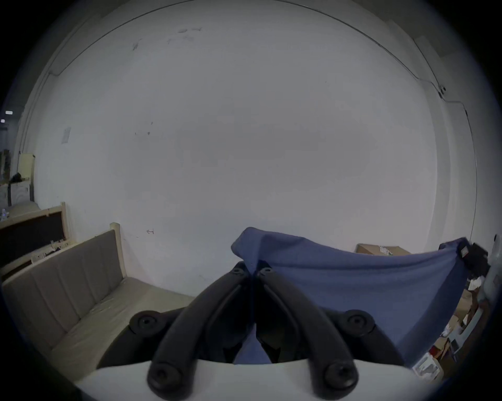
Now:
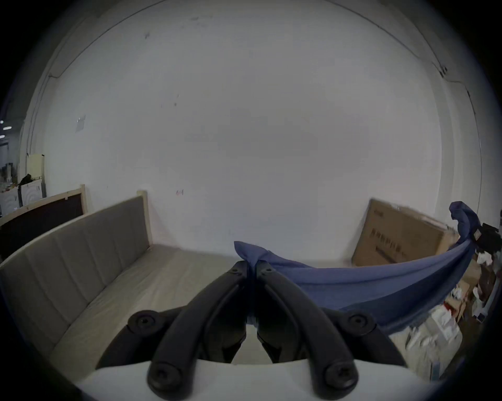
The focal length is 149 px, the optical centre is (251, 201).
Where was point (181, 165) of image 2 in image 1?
[151, 204]
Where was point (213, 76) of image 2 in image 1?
[189, 101]
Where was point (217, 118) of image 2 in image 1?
[188, 154]
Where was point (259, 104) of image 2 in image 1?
[236, 139]
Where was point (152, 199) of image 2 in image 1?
[125, 233]
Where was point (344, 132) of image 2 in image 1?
[335, 172]
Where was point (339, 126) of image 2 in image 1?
[329, 165]
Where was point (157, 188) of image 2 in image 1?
[129, 223]
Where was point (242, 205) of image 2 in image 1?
[213, 252]
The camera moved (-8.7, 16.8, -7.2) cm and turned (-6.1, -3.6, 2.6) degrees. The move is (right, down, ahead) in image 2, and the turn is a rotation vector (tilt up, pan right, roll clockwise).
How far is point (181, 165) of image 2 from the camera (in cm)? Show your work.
In image 1: (151, 204)
Lens distortion: too large to triangulate
Depth ≈ 78.6 cm
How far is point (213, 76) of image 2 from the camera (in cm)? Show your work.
In image 1: (189, 101)
Lens distortion: too large to triangulate
Depth ≈ 65.2 cm
